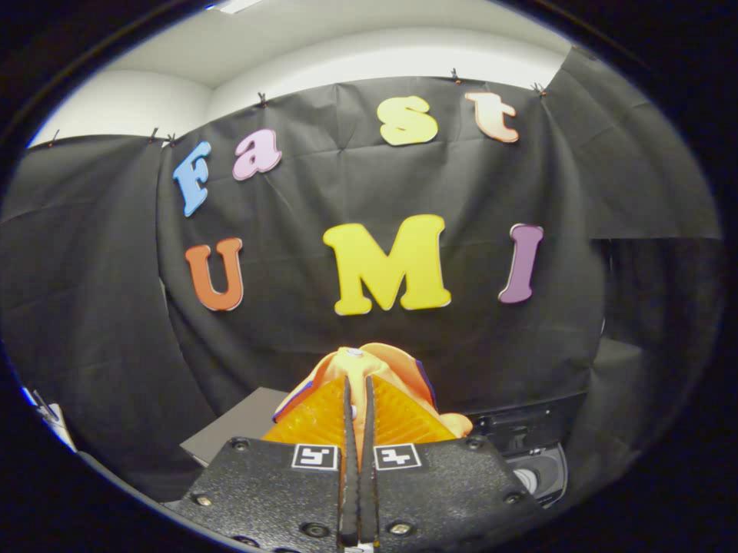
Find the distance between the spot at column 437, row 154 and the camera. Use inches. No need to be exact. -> Roughly 26 in
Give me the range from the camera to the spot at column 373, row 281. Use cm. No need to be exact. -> Roughly 72 cm
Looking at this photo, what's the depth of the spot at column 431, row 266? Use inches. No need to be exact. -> Roughly 28 in
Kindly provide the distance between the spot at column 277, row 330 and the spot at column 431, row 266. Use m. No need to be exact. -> Roughly 0.57 m
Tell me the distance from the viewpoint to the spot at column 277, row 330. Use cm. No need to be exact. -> Roughly 80 cm
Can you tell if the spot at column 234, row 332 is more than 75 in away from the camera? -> Nope
